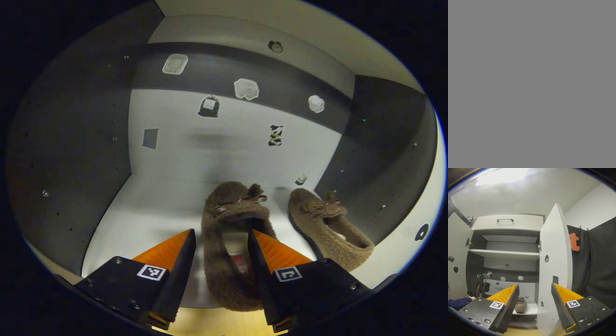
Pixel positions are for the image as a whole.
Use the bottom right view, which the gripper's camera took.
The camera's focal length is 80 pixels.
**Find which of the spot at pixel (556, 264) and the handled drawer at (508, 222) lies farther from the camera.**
The handled drawer at (508, 222)

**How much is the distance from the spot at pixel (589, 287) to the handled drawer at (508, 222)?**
119.4 cm

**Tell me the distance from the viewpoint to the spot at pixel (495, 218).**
43.8 cm

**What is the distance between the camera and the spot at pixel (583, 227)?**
116.0 cm

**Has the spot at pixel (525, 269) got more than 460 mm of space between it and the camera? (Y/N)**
Y

